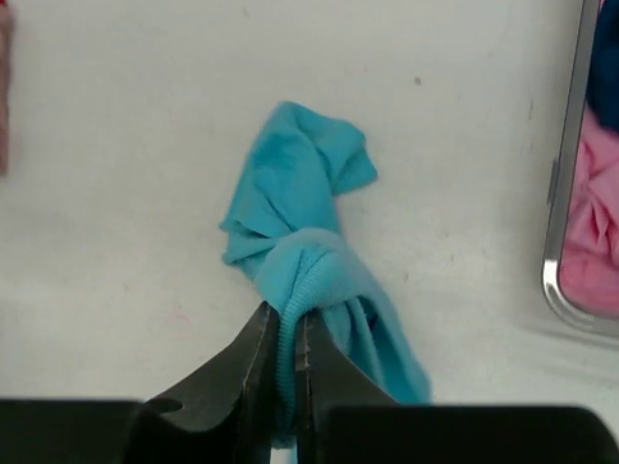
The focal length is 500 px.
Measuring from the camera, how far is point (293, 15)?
0.55 metres

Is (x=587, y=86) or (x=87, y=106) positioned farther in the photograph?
(x=87, y=106)

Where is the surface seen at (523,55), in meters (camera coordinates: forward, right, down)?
(0.492, 0.209, -0.171)

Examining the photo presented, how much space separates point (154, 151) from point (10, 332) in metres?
0.27

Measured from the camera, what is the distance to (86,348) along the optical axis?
0.55 metres

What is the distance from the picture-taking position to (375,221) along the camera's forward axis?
49.9 centimetres

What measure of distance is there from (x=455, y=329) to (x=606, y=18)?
29.2cm

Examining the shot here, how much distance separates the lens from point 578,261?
0.43 metres

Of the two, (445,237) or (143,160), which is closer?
(445,237)

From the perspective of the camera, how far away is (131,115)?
1.885ft

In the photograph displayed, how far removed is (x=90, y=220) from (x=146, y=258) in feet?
0.28

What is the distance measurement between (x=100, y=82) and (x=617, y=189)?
54.7 centimetres

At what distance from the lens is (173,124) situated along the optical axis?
0.56 meters

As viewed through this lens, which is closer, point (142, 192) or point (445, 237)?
point (445, 237)

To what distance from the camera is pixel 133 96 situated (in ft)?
1.89

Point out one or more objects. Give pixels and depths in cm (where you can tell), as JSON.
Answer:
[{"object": "shirt", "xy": [298, 187], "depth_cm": 48.4}, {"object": "clear tub", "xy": [565, 249]}]

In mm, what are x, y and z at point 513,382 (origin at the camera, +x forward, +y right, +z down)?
(451, 187, 139)

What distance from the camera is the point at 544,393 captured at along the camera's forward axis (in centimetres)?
44.4
